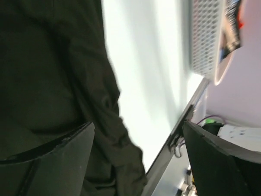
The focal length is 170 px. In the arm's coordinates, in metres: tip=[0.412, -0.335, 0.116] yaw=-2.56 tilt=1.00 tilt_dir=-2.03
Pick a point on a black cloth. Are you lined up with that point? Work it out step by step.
Black cloth: at (56, 86)
Going straight down, the gripper lands at: (75, 100)
Error right in the image ≈ -0.016 m
Error up in the image ≈ 0.021 m
Image right, in the arm's axes = (cos(yaw), sin(yaw)) = (cos(-2.56), sin(-2.56)) = (-0.836, -0.549)
Image up, in the arm's axes = (-sin(yaw), cos(yaw)) = (0.549, -0.836)
Move = error right × image right + error up × image up = -0.016 × (-0.836, -0.549) + 0.021 × (0.549, -0.836) = (0.025, -0.009) m
Target = tip + move = (0.412, -0.335) + (0.025, -0.009) = (0.437, -0.344) m
Length of the move = √(0.025² + (-0.009)²) = 0.027 m
Lined up (within 0.02 m)? 0.027 ≥ 0.02, so no
